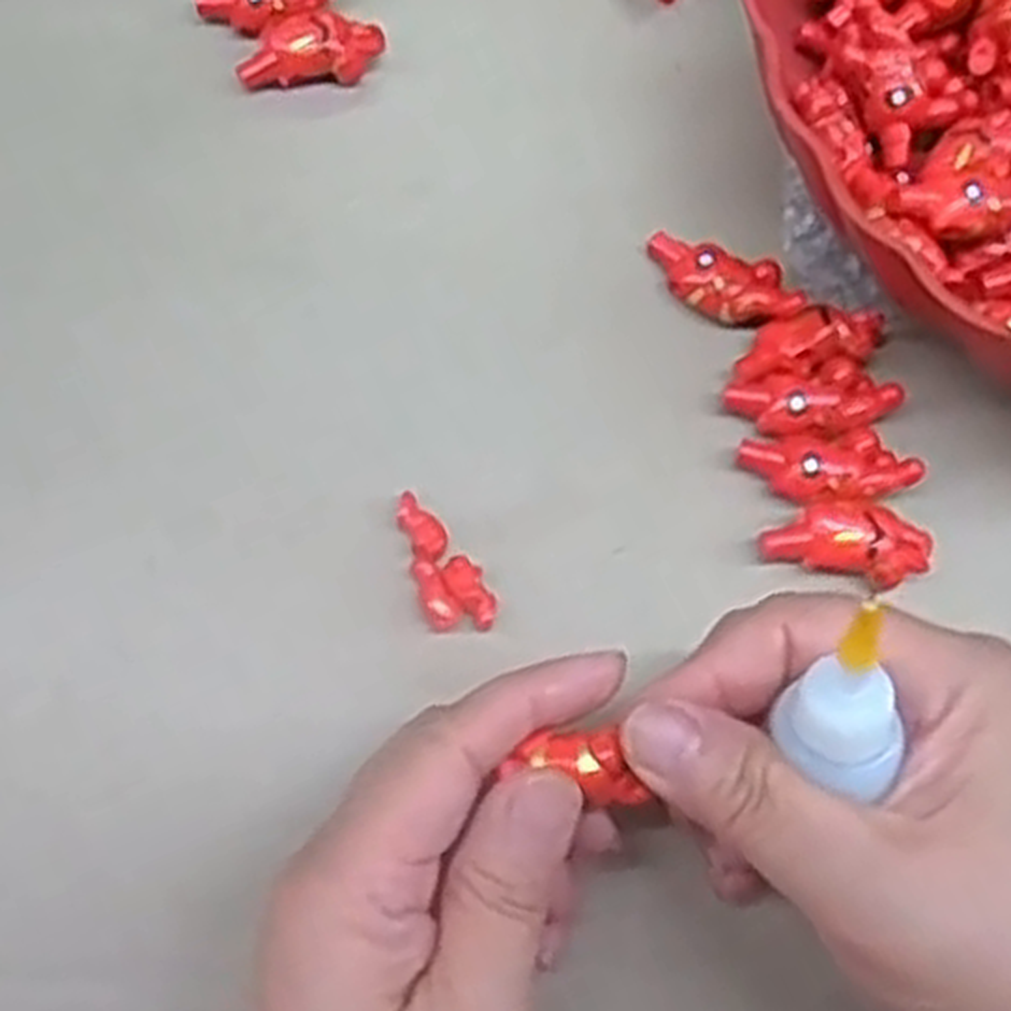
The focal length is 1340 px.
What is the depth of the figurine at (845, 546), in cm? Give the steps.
Edge pixels: (766, 529), (927, 572)
Real span ≈ 4.1 cm
Apparent span = √((927 − 766)² + (572 − 529)²) = 167 px
Distance from the camera = focal length × real span / apparent span = 1340 × 4.1 / 167 = 32.9 cm
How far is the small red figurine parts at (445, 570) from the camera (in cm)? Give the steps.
Edge pixels: (407, 491), (476, 630)
Real span ≈ 3.8 cm
Apparent span = √((476 − 407)² + (630 − 491)²) = 155 px
Distance from the camera = focal length × real span / apparent span = 1340 × 3.8 / 155 = 32.9 cm
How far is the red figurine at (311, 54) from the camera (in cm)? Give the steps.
Edge pixels: (239, 65), (379, 57)
Real span ≈ 3.9 cm
Apparent span = √((379 − 239)² + (65 − 57)²) = 140 px
Distance from the camera = focal length × real span / apparent span = 1340 × 3.9 / 140 = 37.3 cm
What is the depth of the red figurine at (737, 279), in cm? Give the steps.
Edge pixels: (650, 259), (810, 302)
Real span ≈ 4.4 cm
Apparent span = √((810 − 650)² + (302 − 259)²) = 166 px
Distance from the camera = focal length × real span / apparent span = 1340 × 4.4 / 166 = 35.5 cm
